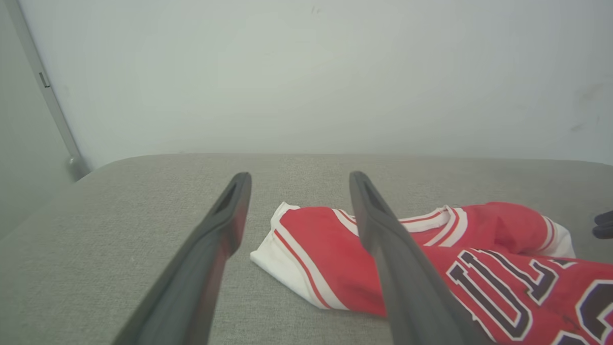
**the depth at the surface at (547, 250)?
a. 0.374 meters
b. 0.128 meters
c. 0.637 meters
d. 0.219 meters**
d. 0.219 meters

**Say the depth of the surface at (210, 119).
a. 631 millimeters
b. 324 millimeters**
a. 631 millimeters

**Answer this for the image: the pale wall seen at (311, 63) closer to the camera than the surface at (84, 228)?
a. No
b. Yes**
a. No

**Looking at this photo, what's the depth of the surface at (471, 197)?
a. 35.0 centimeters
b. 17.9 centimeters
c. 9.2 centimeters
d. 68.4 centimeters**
a. 35.0 centimeters

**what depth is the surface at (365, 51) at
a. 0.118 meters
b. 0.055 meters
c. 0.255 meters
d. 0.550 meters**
d. 0.550 meters

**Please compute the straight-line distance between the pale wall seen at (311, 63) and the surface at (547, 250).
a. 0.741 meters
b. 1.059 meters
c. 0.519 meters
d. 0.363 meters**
c. 0.519 meters

